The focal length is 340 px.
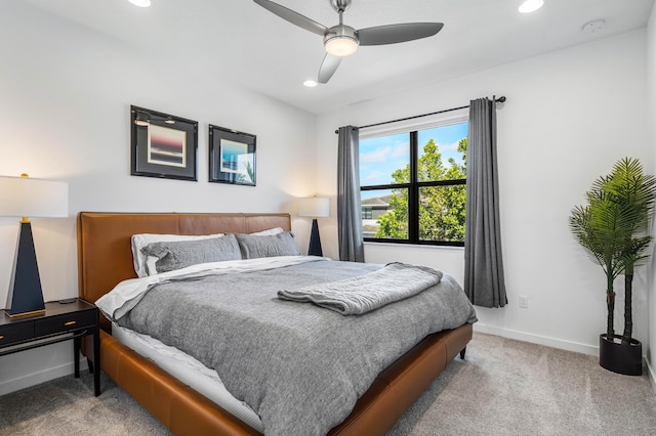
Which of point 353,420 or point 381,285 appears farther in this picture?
point 381,285

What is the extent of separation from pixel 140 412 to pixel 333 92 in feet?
11.7

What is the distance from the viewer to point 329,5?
2.38 meters

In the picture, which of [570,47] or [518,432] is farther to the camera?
[570,47]

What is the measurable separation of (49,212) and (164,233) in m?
0.96

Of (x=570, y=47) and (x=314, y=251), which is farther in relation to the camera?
(x=314, y=251)

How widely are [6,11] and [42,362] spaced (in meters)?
2.46

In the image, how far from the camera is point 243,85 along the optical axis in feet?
12.7

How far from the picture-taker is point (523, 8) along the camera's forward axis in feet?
7.93

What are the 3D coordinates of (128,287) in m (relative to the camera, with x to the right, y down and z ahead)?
(-1.35, 0.47, 2.29)

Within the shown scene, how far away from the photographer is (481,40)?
2875 millimetres

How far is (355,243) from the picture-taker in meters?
4.30

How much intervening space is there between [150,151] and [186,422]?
234 centimetres

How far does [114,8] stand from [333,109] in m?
2.76

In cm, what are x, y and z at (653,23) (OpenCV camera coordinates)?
(231, -139, 241)

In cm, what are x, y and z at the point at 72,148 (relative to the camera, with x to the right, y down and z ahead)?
(-196, -53, 260)

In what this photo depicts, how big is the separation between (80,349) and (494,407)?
116 inches

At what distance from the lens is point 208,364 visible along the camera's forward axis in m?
1.58

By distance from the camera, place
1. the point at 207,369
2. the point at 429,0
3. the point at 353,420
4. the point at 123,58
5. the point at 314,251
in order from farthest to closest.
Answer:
the point at 314,251, the point at 123,58, the point at 429,0, the point at 207,369, the point at 353,420

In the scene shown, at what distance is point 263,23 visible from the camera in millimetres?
2611

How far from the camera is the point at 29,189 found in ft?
6.70

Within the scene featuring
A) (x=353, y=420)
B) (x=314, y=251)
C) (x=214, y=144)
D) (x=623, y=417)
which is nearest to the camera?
(x=353, y=420)

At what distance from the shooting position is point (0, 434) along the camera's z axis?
1.86 meters
